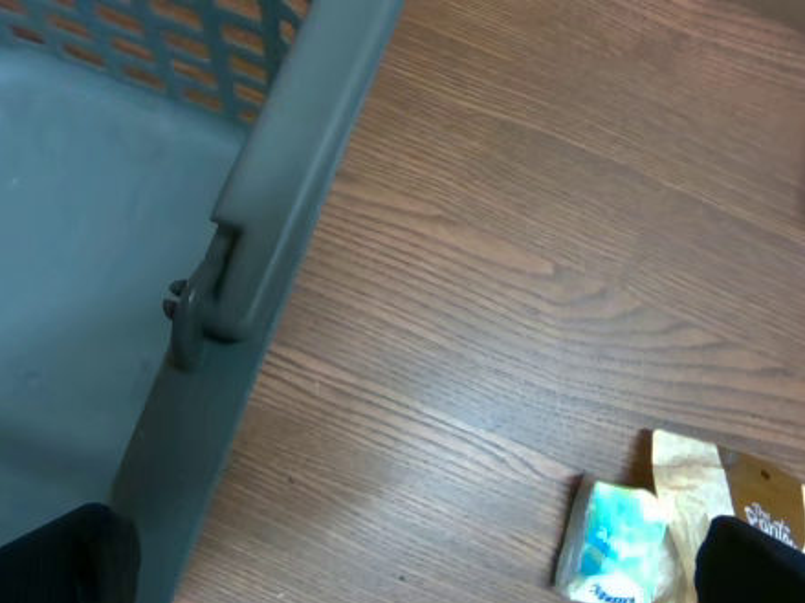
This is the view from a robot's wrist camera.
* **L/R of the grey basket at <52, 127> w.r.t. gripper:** Left
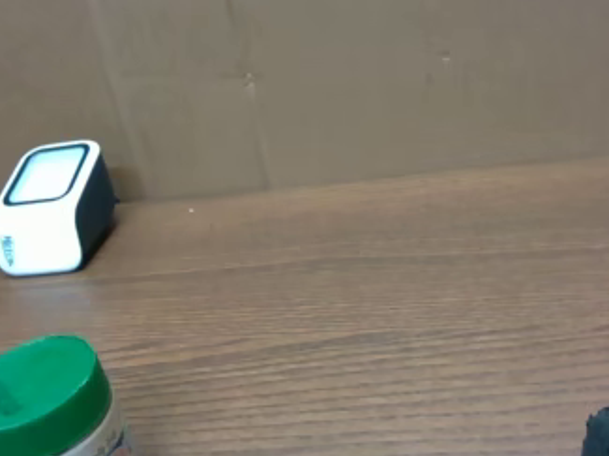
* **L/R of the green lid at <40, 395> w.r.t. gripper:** Left
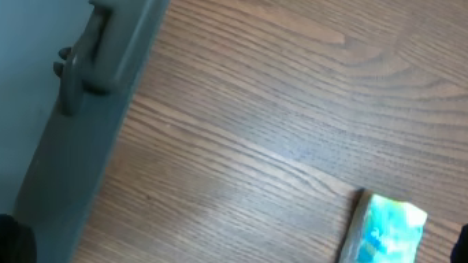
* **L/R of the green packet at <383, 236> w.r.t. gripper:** Right
